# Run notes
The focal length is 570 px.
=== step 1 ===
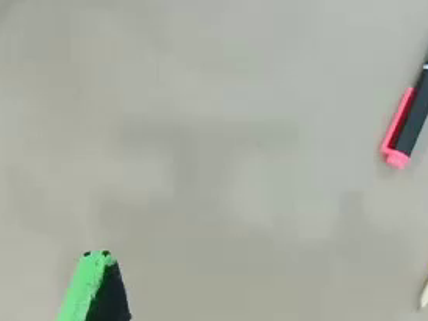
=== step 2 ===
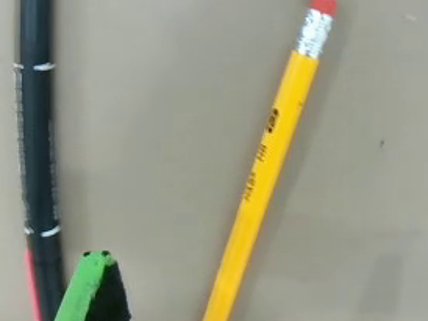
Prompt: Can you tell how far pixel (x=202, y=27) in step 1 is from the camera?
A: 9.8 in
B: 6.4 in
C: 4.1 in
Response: A

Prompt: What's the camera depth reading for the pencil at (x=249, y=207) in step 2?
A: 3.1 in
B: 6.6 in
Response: B

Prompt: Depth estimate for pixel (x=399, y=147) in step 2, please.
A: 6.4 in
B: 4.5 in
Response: A

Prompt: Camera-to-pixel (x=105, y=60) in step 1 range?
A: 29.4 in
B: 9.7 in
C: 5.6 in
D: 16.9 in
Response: B

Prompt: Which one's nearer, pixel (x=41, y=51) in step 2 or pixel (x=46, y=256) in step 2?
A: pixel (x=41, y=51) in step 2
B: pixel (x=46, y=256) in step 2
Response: A

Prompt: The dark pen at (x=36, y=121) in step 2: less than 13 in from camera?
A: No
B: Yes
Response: B

